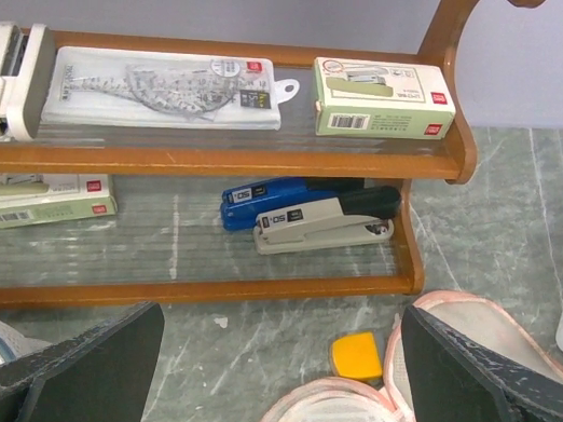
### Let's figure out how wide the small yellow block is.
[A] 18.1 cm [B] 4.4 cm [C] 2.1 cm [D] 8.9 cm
B

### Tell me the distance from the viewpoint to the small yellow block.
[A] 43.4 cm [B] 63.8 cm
A

